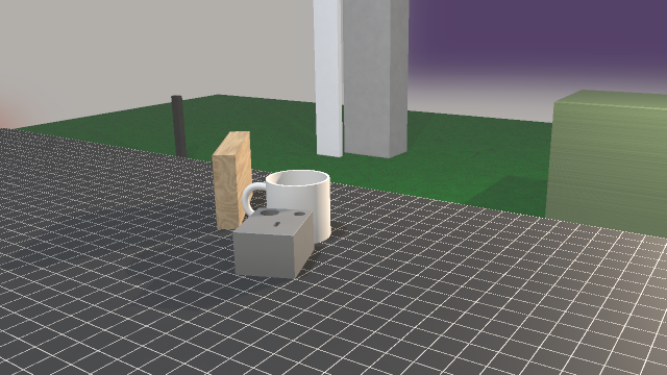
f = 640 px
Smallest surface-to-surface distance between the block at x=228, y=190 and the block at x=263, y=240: 0.077 m
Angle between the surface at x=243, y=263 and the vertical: 0°
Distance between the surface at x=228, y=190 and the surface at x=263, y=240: 0.175 m
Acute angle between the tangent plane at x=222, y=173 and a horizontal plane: 90°
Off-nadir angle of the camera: 74°
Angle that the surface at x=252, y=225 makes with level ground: 0°
